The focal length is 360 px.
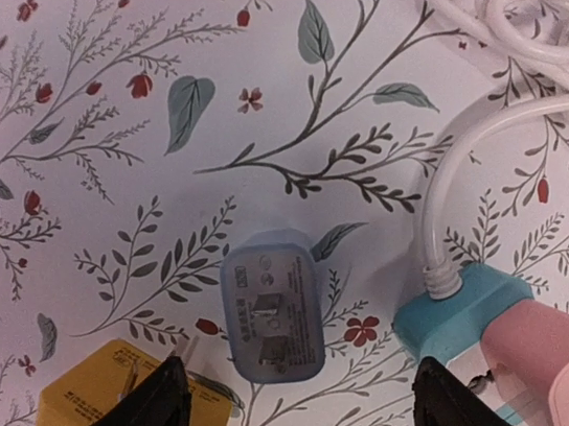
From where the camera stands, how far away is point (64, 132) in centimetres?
14.0

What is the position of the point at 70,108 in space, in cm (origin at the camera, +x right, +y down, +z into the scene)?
(-9.9, -4.7, 14.0)

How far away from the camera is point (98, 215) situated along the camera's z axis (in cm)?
14.1

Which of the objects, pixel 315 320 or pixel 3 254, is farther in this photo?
pixel 3 254

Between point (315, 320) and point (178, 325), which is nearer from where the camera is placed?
point (315, 320)

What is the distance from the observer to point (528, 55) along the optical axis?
3.83 inches

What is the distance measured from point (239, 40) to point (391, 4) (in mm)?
68

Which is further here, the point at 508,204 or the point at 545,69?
the point at 508,204

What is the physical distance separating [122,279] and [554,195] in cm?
19.6

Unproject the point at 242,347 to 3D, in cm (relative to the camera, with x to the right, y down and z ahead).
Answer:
(-1.2, 3.8, 9.7)

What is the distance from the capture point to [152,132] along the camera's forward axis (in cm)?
13.8

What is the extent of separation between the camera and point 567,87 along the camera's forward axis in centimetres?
11.0

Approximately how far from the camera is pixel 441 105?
13.2cm

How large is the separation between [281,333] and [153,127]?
0.317 feet

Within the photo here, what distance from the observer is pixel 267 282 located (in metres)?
0.096

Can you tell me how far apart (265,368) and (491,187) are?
11.3 centimetres

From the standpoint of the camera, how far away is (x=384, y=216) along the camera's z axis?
0.442 feet
